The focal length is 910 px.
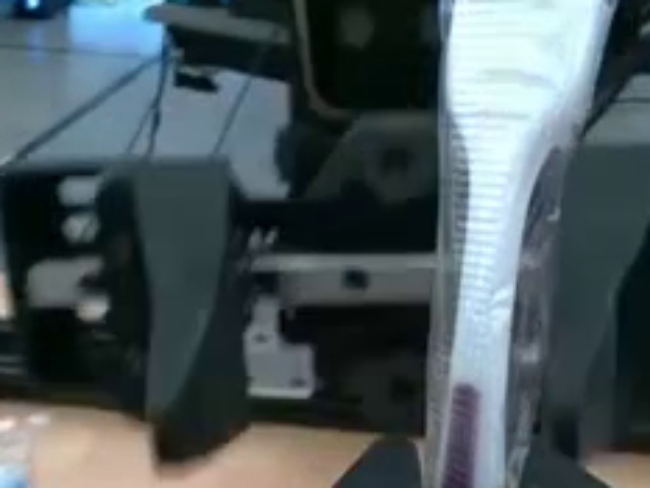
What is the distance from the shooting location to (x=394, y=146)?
20.3cm

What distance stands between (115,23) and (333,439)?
218.73 inches

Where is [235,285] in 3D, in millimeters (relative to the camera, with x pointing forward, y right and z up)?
(178, -17, -8)

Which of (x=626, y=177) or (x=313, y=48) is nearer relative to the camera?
(x=626, y=177)

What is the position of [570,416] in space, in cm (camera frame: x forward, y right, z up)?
(12.1, 3.4, -2.4)

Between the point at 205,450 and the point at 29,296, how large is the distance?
9.2 centimetres

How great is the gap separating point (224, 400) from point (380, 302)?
5.8cm

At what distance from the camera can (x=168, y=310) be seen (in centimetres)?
15.1

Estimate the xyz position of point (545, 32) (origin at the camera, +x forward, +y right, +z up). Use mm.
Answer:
(91, 22, 21)

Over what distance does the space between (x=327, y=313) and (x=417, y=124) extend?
0.156ft

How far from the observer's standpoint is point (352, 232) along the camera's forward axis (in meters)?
0.204

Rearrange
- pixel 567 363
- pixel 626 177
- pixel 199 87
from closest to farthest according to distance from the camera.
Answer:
1. pixel 567 363
2. pixel 626 177
3. pixel 199 87

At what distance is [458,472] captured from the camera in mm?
83

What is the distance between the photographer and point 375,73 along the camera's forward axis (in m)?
0.204

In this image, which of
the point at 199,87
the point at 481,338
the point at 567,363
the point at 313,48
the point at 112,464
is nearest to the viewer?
the point at 481,338

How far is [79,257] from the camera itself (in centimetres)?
21.3

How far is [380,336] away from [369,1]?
0.074 meters

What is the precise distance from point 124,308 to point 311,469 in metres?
0.332

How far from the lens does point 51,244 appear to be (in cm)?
21.2

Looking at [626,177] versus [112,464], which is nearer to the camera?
[626,177]

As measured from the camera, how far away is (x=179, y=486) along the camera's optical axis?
48.4 centimetres

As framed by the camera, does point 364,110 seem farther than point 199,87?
No

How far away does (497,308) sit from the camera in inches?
3.30
